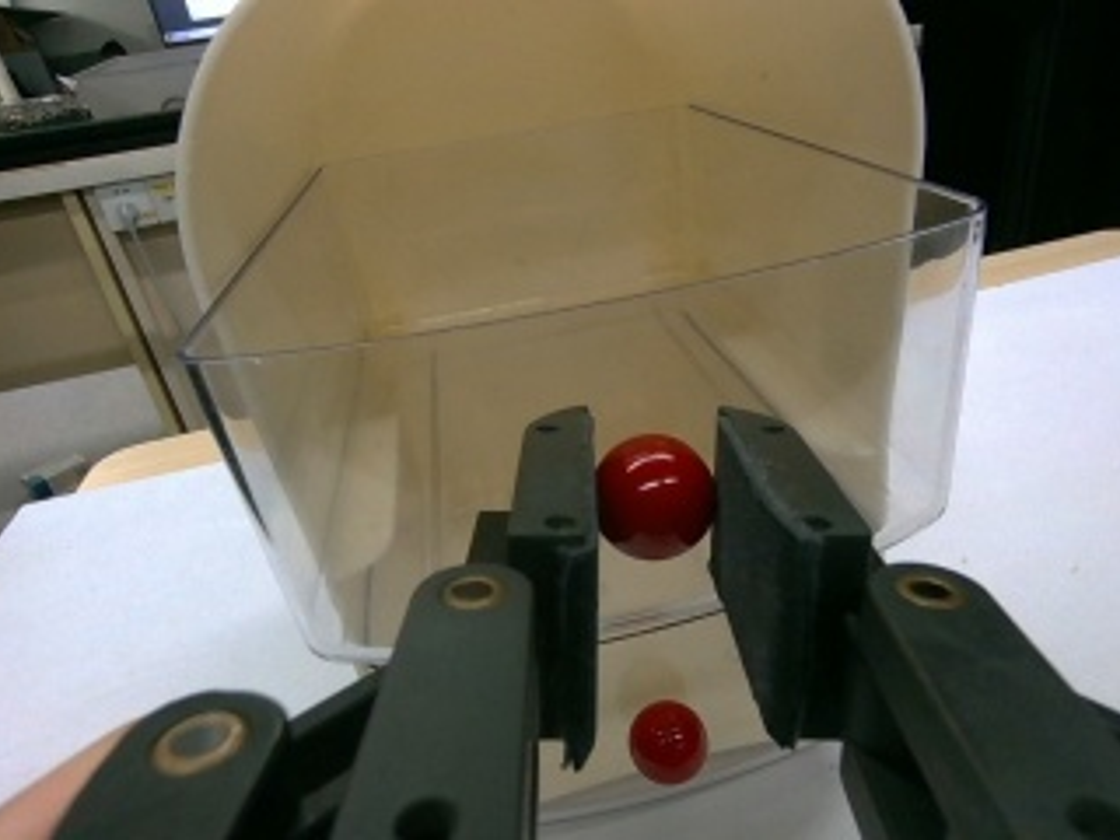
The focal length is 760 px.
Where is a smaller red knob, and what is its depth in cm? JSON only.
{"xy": [666, 740], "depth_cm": 16.1}
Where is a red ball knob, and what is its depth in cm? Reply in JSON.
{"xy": [656, 495], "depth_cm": 9.5}
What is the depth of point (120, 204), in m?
1.319
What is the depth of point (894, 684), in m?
0.064
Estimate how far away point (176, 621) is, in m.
0.307
